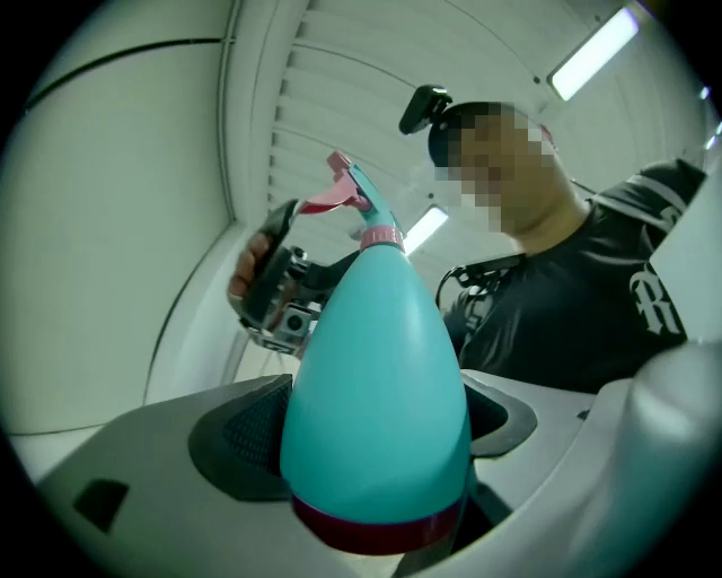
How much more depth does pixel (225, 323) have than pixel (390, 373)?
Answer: Approx. 1.82 m
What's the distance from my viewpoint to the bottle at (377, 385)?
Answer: Approx. 0.06 m
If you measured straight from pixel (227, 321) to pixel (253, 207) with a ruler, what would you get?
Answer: Approx. 1.55 m
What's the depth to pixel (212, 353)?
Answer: Approx. 1.68 m
